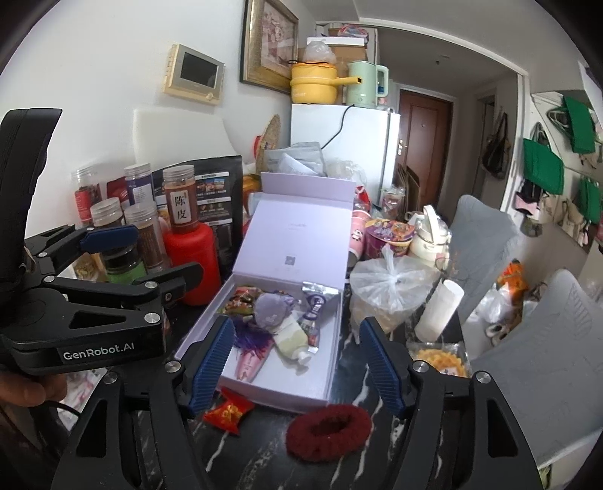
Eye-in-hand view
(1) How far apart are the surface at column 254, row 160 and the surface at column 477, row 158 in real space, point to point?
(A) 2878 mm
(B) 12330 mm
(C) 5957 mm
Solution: A
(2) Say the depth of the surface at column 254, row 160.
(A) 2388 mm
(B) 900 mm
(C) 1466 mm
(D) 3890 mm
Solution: B
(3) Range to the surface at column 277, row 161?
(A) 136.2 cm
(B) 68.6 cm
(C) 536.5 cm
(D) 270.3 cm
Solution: B
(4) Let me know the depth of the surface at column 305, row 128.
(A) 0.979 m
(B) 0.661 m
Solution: A
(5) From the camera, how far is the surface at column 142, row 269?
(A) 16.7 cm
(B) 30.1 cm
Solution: B
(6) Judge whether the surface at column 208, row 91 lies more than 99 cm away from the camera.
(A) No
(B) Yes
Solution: A
